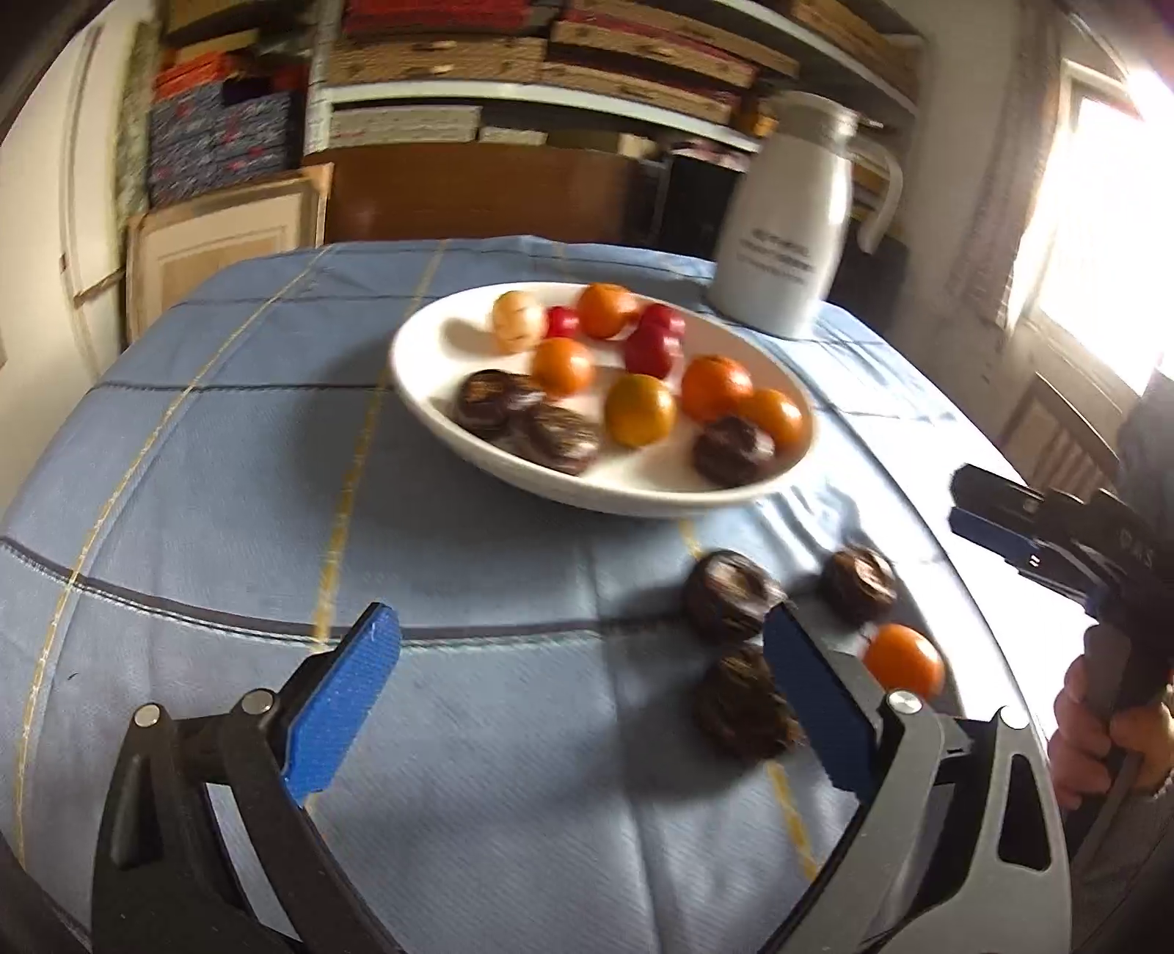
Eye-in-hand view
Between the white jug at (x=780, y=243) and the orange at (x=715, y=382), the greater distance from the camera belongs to the white jug.
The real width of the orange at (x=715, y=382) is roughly 1.5 inches.
